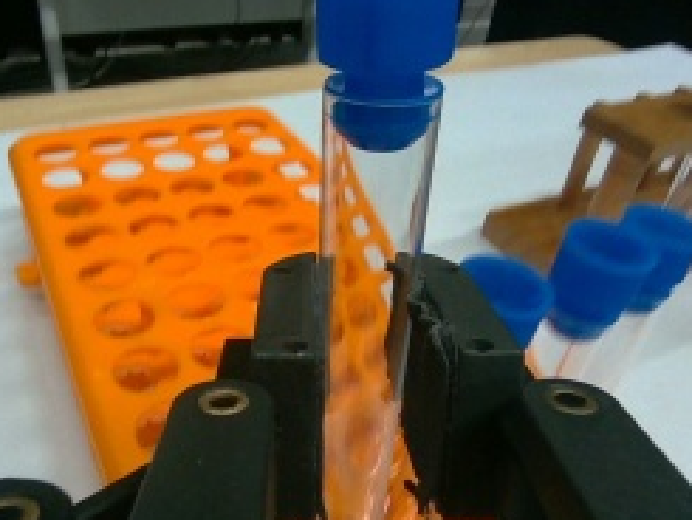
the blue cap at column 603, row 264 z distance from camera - 10.5 centimetres
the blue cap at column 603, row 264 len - 2.2 centimetres
